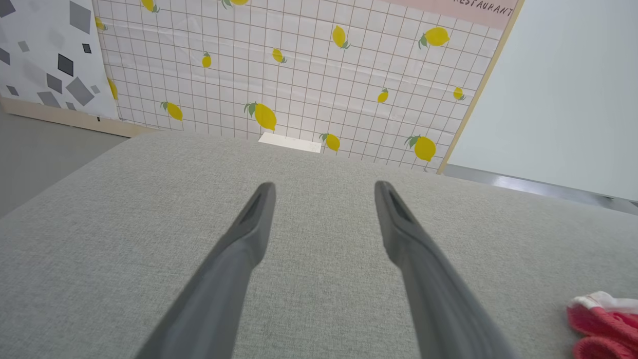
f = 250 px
the spot at pixel [413, 8] depth - 0.674 m
camera-to-spot at pixel [451, 54] distance - 0.728 m
camera-to-spot at pixel [514, 291] distance - 0.230 m
